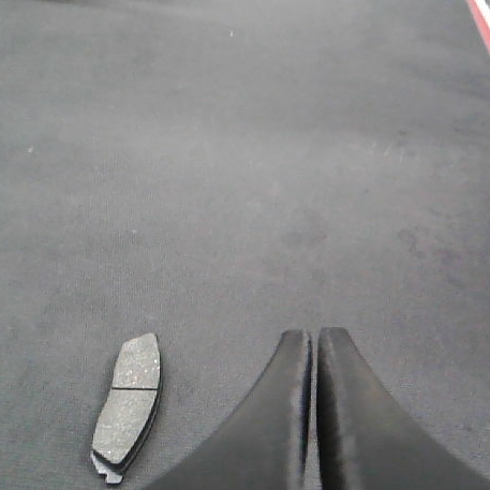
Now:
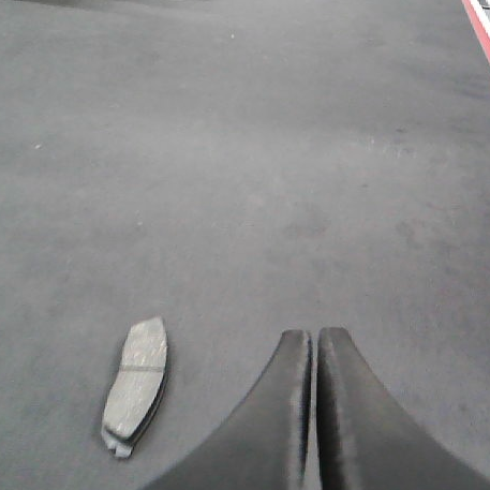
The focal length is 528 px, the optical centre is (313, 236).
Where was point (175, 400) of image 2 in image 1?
[168, 421]
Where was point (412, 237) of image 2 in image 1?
[415, 245]
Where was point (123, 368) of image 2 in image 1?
[115, 388]
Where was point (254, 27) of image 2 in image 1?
[253, 24]
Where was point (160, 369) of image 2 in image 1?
[153, 389]
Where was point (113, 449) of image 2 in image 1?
[103, 475]
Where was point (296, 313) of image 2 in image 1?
[295, 327]
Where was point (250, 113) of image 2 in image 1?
[248, 114]
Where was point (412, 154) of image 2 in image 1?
[414, 158]
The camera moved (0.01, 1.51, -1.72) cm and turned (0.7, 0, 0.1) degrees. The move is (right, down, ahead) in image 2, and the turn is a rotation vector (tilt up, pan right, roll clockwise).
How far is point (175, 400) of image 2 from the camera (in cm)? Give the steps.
In image 1: (168, 421)
Lens distortion: small
With the camera's turn undone = (168, 421) rotated by (-0.7, 0, -0.1) degrees = (168, 429)
Shift in y = 429 - 400 = 29 px
Pixels from centre = 429 - 236 = 193 px
Depth = (focal length * move down - pixels from centre * move ahead) / shift = (528 * 1.51 - 193 * (-1.72)) / 29 = (797.28 - (-331.96)) / 29 = 1129.24 / 29 = 38.9 cm
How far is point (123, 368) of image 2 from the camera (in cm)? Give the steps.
In image 1: (115, 388)
Lens distortion: small
With the camera's turn undone = (115, 388) rotated by (-0.7, 0, -0.1) degrees = (115, 395)
Shift in y = 395 - 368 = 27 px
Pixels from centre = 395 - 236 = 159 px
Depth = (focal length * move down - pixels from centre * move ahead) / shift = (528 * 1.51 - 159 * (-1.72)) / 27 = (797.28 - (-273.48)) / 27 = 1070.76 / 27 = 39.7 cm
